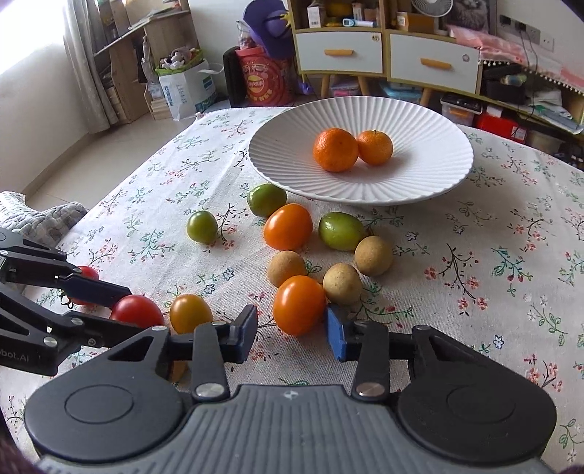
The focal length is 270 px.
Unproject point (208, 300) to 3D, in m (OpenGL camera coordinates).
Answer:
(-0.058, -0.037, -0.185)

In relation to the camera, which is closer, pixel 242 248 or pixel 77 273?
pixel 77 273

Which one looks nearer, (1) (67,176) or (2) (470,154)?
(2) (470,154)

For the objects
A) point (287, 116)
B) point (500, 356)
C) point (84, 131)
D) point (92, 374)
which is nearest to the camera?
point (92, 374)

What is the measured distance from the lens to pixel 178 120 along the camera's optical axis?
4.663 ft

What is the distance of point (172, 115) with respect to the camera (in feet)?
4.62

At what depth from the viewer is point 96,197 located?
1.02 m

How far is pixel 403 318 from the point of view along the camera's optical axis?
15.3 centimetres

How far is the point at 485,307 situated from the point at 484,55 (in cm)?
105.3

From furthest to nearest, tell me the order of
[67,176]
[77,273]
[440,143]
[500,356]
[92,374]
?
[67,176] → [440,143] → [77,273] → [500,356] → [92,374]

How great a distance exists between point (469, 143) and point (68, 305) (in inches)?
15.80

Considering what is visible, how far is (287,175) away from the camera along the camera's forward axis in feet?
0.70

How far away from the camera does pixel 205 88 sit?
1.33 metres

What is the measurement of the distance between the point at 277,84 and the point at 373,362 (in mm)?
1381

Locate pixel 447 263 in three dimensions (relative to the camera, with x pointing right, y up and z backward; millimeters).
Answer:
(114, -11, -173)

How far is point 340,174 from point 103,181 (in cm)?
135.6

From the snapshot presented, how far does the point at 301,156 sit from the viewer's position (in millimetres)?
253

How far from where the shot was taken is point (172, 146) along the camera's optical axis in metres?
0.38

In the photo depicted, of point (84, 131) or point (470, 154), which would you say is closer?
point (470, 154)

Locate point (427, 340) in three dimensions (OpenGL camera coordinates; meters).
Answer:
(0.046, -0.031, -0.078)

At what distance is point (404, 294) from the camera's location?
16.3 cm

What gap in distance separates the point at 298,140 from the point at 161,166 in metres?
0.20

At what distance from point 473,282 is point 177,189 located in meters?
0.30
